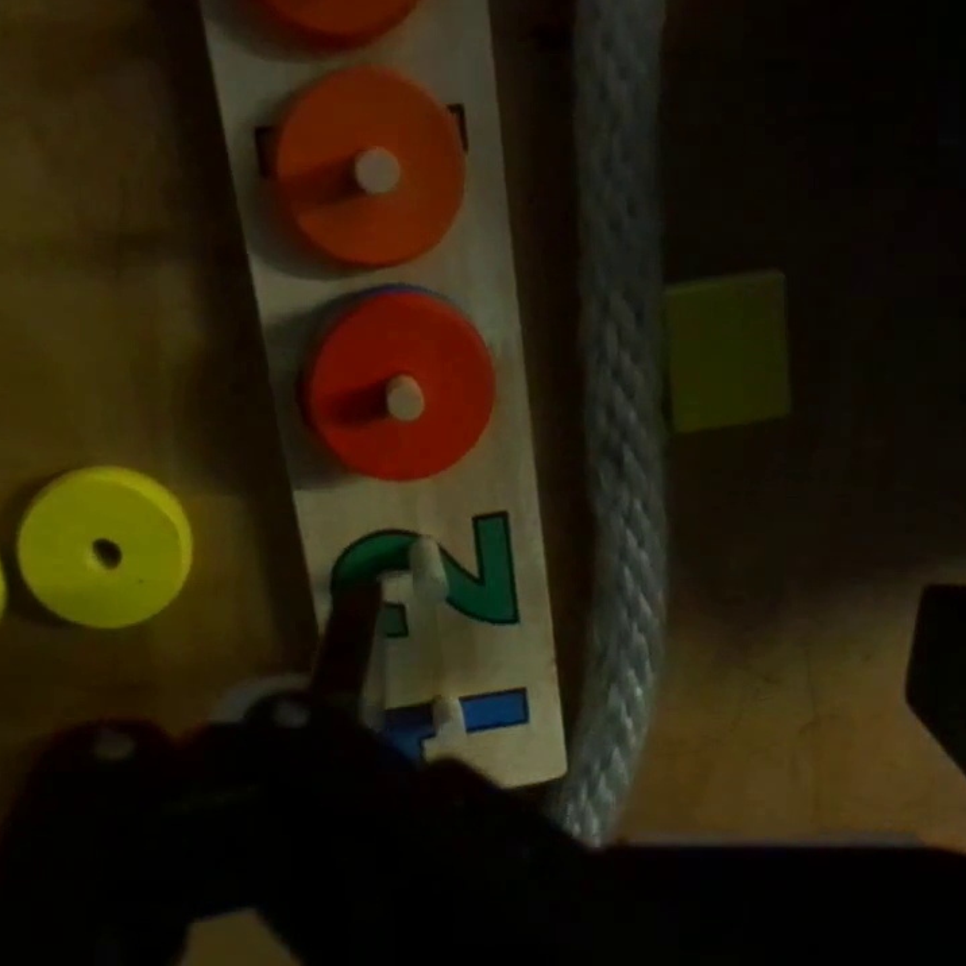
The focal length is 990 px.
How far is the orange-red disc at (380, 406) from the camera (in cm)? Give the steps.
Physical span ≈ 3.6 cm
Opposite edges: (333, 453), (467, 320)
Span in pixels = √((467 − 333)² + (453 − 320)²) = 189 px
Distance from the camera = focal length × physical span / span in pixels = 990 × 3.6 / 189 = 18.9 cm
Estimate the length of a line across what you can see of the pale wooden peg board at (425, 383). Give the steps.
Physical span ≈ 5.2 cm
Opposite edges: (276, 399), (524, 373)
Span in pixels = √((524 − 276)² + (399 − 373)²) = 249 px
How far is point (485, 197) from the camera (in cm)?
19.6
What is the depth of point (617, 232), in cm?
19.9
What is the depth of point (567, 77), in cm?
20.1
